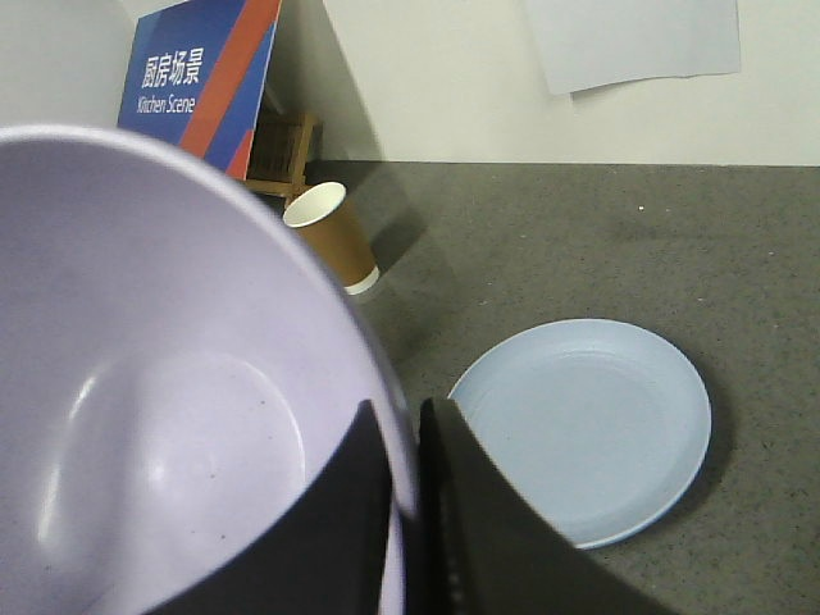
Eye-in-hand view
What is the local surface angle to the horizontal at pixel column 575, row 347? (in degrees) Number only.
33
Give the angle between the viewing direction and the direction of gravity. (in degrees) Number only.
55
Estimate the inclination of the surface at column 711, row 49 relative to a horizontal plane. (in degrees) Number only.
85
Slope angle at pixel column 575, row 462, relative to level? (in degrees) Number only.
2
